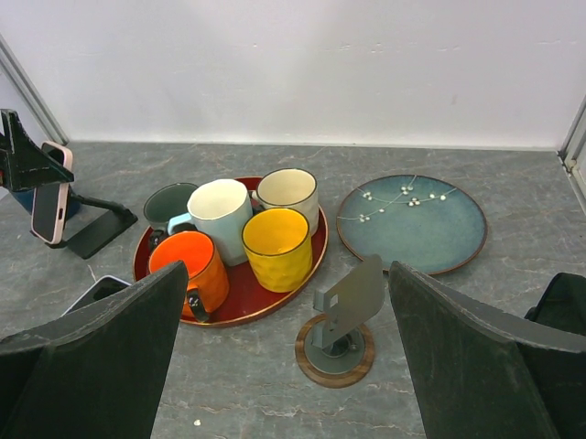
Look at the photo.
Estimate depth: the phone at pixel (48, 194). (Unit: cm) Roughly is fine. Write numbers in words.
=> Fifty-four centimetres
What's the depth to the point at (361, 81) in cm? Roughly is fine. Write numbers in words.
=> Sixty-seven centimetres
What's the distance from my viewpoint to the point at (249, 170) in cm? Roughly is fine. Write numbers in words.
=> Seventy-two centimetres
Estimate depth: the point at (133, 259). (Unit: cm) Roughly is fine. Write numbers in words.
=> Fifty-nine centimetres
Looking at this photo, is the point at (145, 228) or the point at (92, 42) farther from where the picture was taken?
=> The point at (92, 42)
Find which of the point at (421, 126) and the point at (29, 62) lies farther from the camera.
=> The point at (29, 62)
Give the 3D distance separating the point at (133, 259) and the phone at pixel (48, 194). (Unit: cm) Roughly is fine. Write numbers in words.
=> Sixteen centimetres
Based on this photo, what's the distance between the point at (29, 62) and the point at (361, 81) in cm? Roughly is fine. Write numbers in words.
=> Seventy-seven centimetres
